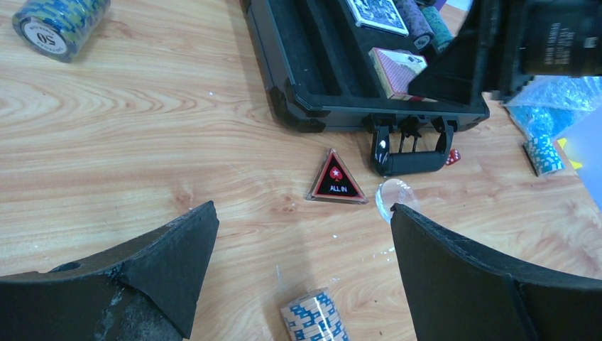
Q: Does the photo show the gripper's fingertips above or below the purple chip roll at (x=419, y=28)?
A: In the photo, the gripper's fingertips are below the purple chip roll at (x=419, y=28).
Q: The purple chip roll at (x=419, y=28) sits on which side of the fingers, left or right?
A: Relative to my fingers, the purple chip roll at (x=419, y=28) is on my right.
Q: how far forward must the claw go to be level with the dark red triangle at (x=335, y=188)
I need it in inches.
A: The gripper's remaining advance to be level with the dark red triangle at (x=335, y=188) is 4.1 inches.
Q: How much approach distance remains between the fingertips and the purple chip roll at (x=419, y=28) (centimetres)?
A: Counting only the direction the gripper points, the purple chip roll at (x=419, y=28) is ahead of the jaw tips by 34.4 centimetres.
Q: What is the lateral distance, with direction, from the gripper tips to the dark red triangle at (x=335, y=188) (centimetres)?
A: Laterally, the dark red triangle at (x=335, y=188) lies away from the gripper tips by 3.0 centimetres to the right.
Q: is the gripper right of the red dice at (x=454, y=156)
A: no
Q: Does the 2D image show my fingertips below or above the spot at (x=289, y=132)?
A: In the 2D image, the fingertips are below the spot at (x=289, y=132).
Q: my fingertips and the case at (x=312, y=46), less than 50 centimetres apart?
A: yes
